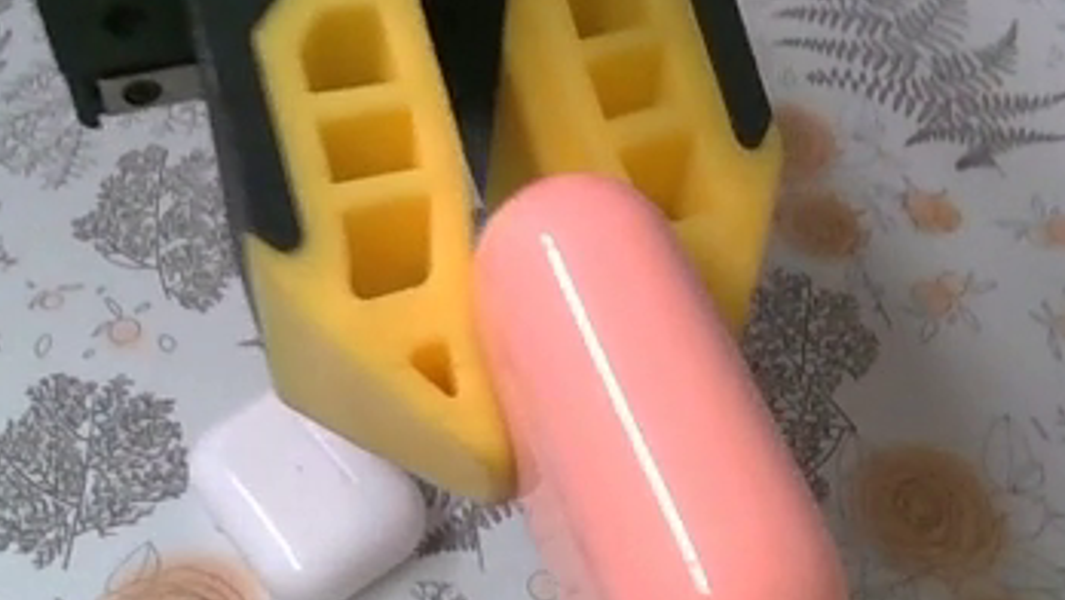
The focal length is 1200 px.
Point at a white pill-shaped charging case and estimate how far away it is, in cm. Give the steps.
Position in the image: (322, 518)
Opposite edges: (242, 408), (376, 580)
Apparent size = sqrt((376 - 242)^2 + (580 - 408)^2) = 218 px
Real size: about 5.6 cm
Depth = focal length * real size / apparent size = 1200 * 5.6 / 218 = 30.8 cm
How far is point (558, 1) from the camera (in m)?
0.144
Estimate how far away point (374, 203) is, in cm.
13.3
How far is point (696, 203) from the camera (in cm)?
14.5
